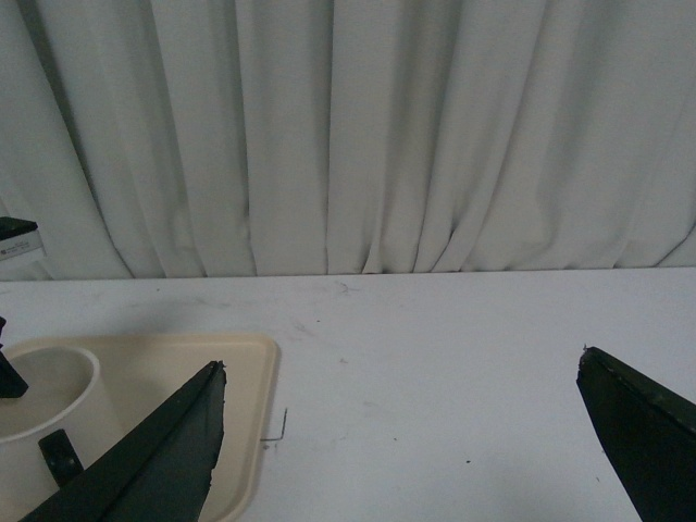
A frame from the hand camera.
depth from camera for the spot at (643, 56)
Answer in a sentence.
From the lens, the spot at (643, 56) is about 43.9 cm away.
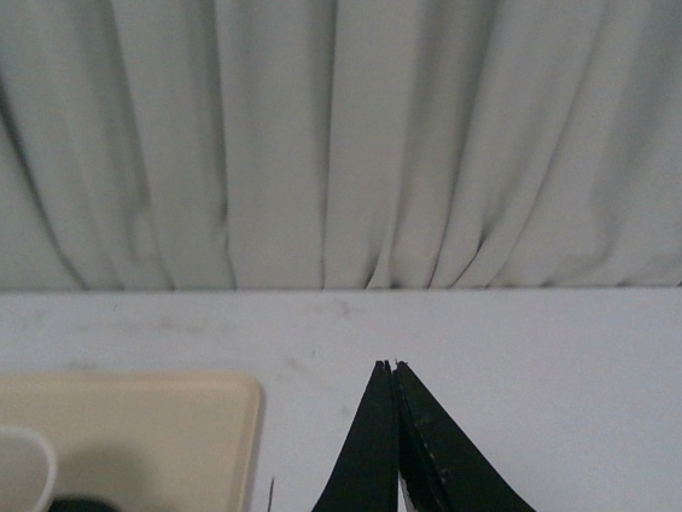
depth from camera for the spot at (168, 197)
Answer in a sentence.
From the lens, the spot at (168, 197) is about 46.3 cm away.
